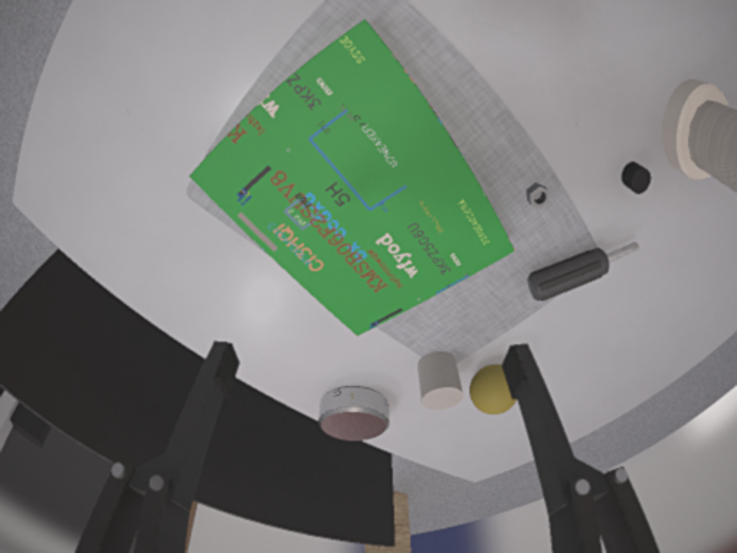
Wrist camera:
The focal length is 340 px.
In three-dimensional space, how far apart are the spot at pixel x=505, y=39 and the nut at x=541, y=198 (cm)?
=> 11.9
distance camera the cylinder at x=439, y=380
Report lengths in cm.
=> 30.6
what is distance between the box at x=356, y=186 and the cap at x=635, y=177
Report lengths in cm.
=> 22.1
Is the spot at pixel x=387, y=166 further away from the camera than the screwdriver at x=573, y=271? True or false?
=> false
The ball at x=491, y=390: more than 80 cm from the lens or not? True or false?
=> false
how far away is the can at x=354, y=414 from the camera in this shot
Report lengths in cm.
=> 34.9
